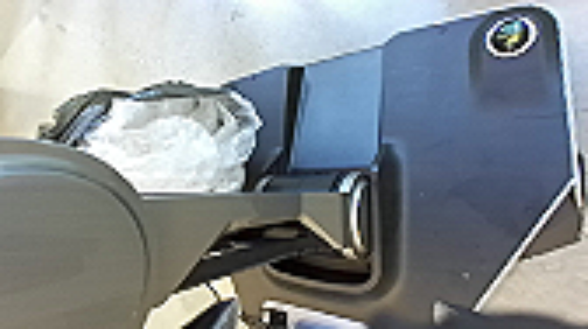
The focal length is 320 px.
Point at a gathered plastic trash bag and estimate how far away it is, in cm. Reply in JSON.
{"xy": [169, 131], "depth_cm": 37.8}
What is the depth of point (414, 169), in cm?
43.2
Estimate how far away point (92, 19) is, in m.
1.647
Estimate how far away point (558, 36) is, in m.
0.365
